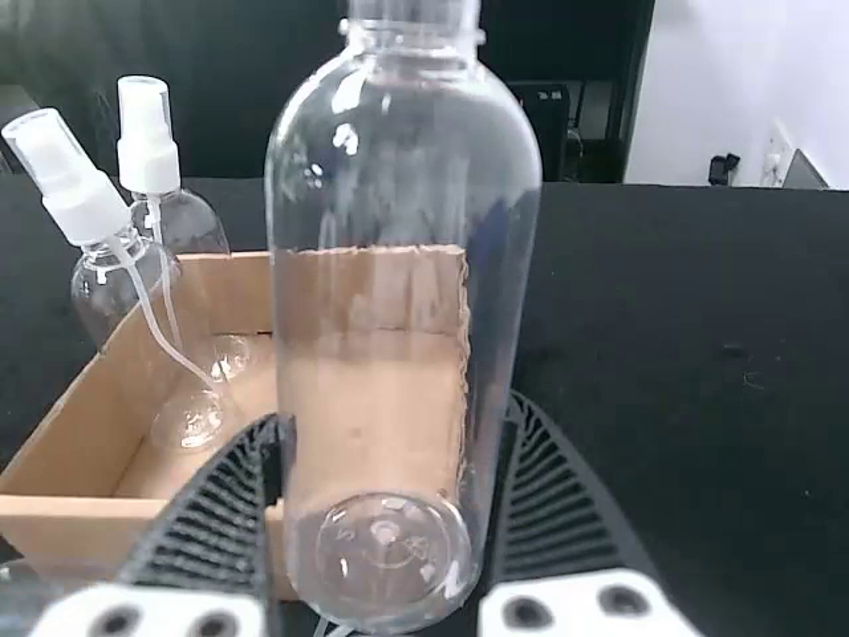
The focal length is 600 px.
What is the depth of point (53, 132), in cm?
20.5
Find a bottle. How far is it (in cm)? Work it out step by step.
Location: (120, 271)
Opposite edges: (31, 113), (214, 440)
Size in the image = √((214 − 31)² + (440 − 113)²) = 375 px
Actual size ≈ 15.1 cm
Distance from the camera = focal length × actual size ÷ size in the image = 600 × 15.1 ÷ 375 = 24.2 cm
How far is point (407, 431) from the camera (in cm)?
10.0
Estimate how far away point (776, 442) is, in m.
0.249
